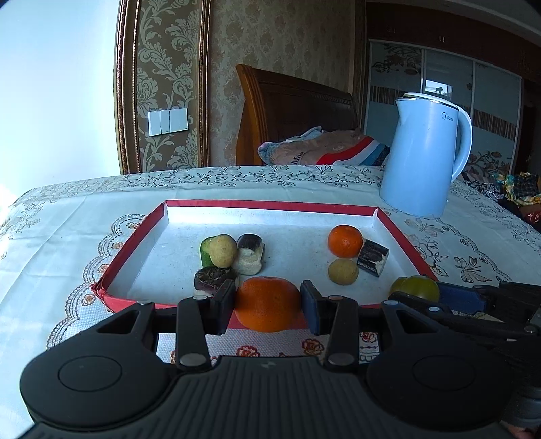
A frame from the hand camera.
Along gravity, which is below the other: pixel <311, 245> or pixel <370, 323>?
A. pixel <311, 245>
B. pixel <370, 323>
A.
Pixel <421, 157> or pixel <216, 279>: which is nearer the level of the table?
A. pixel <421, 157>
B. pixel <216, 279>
B.
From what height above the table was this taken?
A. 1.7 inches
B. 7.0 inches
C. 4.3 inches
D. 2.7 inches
B.
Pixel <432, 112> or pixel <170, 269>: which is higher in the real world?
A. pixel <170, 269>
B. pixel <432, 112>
B.
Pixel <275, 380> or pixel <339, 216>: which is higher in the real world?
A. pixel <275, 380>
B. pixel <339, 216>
A.
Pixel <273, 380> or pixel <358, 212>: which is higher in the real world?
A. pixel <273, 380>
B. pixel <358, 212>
A.
